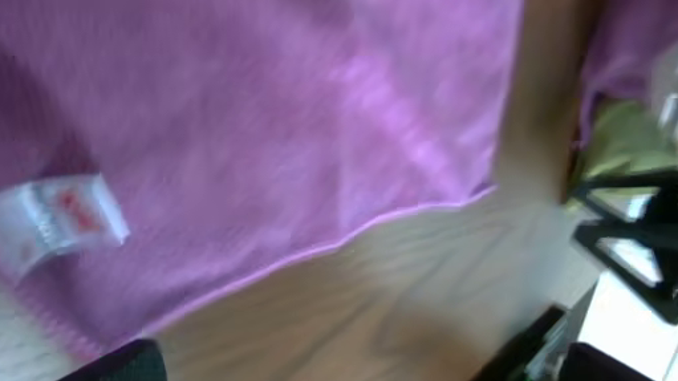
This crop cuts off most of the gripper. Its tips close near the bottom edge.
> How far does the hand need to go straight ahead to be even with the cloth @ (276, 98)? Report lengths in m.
0.097 m
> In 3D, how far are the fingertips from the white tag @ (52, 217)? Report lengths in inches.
3.6 in
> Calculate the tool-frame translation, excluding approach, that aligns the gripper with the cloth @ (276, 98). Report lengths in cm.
3.0 cm left, then 3.8 cm up
